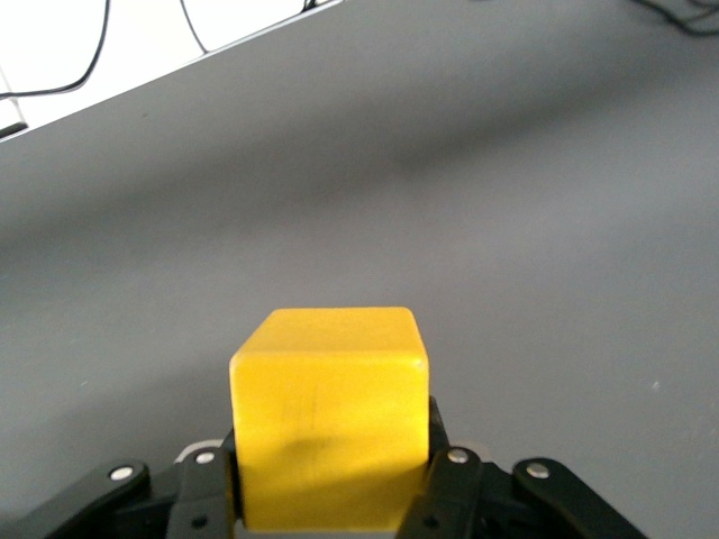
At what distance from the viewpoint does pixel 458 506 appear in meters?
0.089

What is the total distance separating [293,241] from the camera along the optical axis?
1.633ft

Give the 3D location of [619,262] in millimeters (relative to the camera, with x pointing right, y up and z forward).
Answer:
(281, 10, 472)

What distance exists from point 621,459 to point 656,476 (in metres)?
0.044

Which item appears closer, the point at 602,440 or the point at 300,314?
the point at 300,314

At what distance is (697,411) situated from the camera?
48.7 centimetres

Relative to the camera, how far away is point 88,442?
55.4 cm

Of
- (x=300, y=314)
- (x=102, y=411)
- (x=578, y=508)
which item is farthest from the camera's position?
(x=102, y=411)

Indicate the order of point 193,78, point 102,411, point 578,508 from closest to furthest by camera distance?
1. point 578,508
2. point 193,78
3. point 102,411

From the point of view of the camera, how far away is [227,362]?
0.523 m

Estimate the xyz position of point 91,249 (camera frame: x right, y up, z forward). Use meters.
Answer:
(-0.326, 0.026, 0.519)

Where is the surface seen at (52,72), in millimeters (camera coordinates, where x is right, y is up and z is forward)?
(-355, 227, 492)

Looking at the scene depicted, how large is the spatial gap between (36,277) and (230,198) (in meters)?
0.269

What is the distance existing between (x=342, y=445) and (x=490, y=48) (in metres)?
0.462

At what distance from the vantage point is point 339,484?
11.7 centimetres

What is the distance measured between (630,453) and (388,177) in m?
0.422

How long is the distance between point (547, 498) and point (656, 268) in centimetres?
46.8

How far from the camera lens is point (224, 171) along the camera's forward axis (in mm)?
494

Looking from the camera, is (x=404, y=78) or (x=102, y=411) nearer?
(x=404, y=78)

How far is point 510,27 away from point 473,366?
36.9 cm

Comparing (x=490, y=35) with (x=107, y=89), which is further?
(x=107, y=89)

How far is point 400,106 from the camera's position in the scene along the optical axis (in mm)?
469

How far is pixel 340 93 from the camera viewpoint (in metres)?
0.472
